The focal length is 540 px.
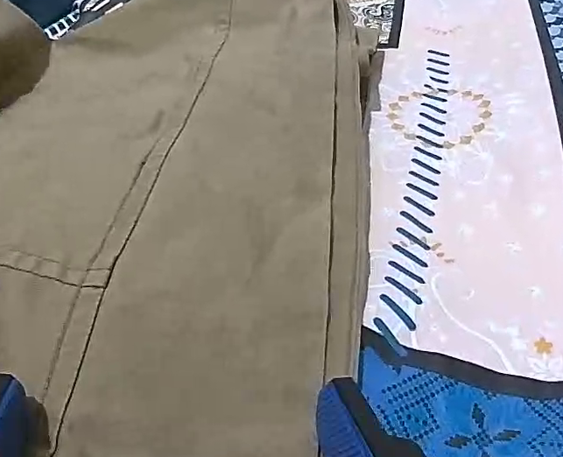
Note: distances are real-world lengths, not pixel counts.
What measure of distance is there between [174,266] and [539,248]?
0.130m

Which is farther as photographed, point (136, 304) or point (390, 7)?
point (390, 7)

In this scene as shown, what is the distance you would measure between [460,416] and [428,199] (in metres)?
0.100

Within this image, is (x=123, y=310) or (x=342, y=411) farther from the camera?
(x=123, y=310)

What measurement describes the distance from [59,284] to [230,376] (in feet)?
0.176

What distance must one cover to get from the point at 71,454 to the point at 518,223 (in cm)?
17.0

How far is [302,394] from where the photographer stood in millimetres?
127

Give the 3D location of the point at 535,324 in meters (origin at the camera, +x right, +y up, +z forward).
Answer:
(0.084, -0.029, 0.161)

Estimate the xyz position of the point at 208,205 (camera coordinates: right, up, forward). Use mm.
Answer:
(-22, 7, 163)

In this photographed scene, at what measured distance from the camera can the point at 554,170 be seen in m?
0.204

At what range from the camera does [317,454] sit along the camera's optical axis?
11.5 centimetres

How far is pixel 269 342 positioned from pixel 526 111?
17.6 cm

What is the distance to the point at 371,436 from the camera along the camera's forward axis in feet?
0.304

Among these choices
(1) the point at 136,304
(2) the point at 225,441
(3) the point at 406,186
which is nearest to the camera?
(2) the point at 225,441

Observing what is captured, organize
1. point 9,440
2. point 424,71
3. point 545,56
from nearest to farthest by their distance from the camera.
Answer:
point 9,440 < point 545,56 < point 424,71

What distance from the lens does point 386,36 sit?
0.329m

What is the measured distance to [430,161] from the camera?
0.235 m

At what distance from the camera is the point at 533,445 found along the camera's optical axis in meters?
0.128

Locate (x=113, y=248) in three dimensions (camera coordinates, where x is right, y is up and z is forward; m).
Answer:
(-0.048, -0.005, 0.149)

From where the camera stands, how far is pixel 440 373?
15.3cm

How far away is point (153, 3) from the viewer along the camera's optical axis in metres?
0.249

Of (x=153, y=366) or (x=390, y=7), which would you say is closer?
(x=153, y=366)
